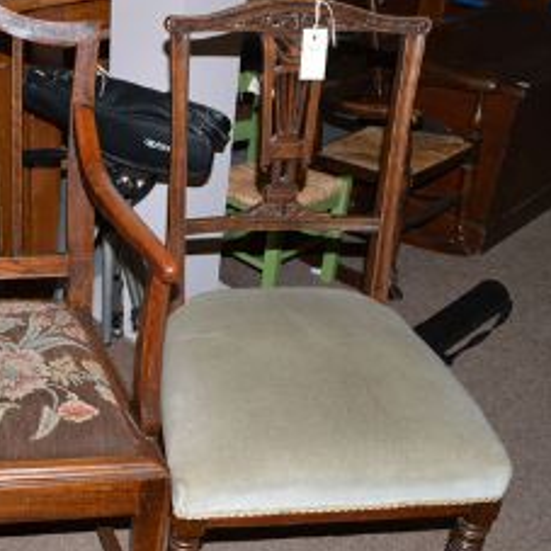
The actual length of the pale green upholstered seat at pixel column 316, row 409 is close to 0.46 meters.
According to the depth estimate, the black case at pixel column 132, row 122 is 2.20 meters from the camera.
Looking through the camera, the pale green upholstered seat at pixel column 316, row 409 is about 1.77 meters away.
